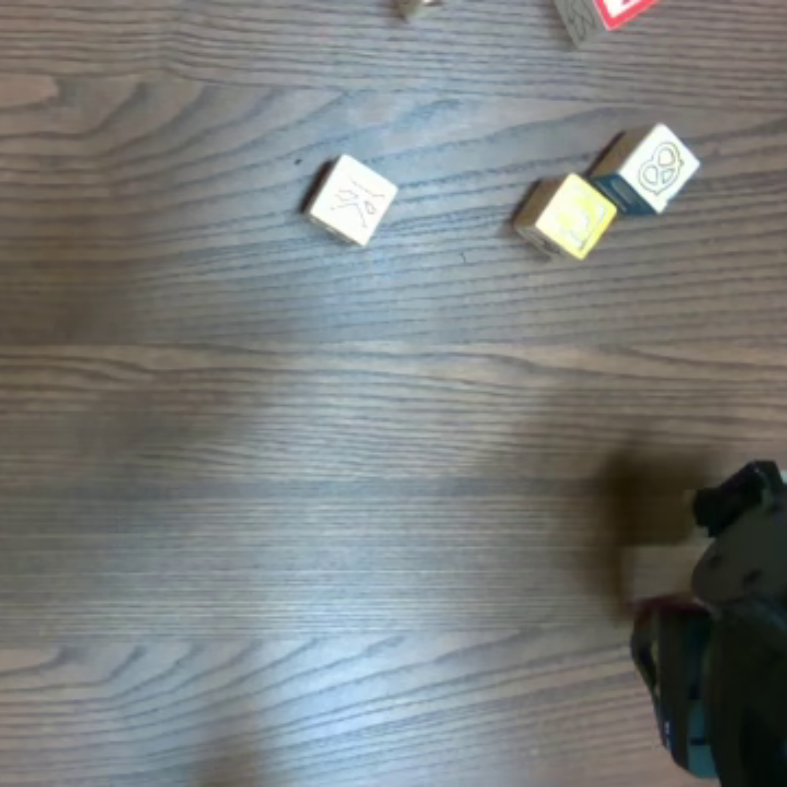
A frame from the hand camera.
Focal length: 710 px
- Forward distance along the gripper's pointing direction, fingertips to the yellow wooden cube at pixel 565,217 in centimetres?
- 26.0 centimeters ahead.
- How far is the pale cream wooden cube at pixel 355,195 from the end effector fingertips in centimetres?
- Approximately 25.1 centimeters.
- What horizontal-and-vertical displacement aligns the gripper with the yellow wooden cube at pixel 565,217 in centimetres?
- 11.3 centimeters to the right and 0.2 centimeters up to line up with the yellow wooden cube at pixel 565,217.
